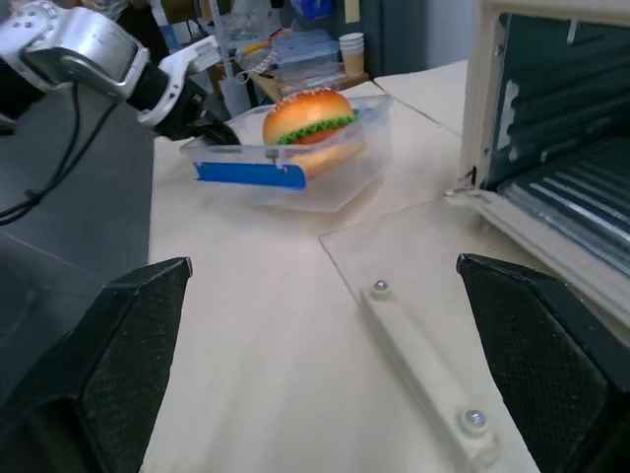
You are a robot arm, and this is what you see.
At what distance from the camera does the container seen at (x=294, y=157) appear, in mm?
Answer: 333 millimeters.
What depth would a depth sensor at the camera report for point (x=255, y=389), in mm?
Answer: 249 millimeters.
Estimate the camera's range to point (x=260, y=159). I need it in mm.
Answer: 348 millimeters.
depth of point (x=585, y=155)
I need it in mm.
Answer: 327 millimeters.
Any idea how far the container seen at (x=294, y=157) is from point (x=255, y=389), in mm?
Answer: 186 millimeters.
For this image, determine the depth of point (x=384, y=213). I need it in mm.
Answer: 378 millimeters.
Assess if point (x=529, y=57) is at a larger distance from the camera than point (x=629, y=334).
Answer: Yes.
